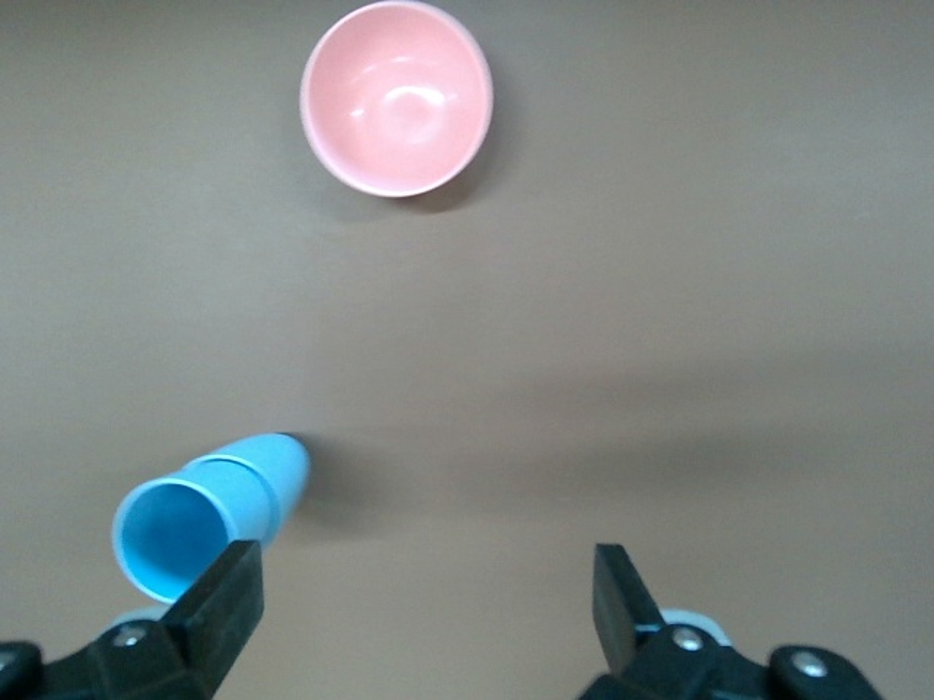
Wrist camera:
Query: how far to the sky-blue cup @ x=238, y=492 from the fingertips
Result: 242 mm.
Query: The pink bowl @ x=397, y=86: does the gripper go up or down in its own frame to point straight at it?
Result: Up.
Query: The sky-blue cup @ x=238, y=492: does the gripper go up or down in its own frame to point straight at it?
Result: Down.
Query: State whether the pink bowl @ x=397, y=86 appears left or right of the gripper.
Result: Left.
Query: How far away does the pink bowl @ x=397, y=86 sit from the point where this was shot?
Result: 439 mm.
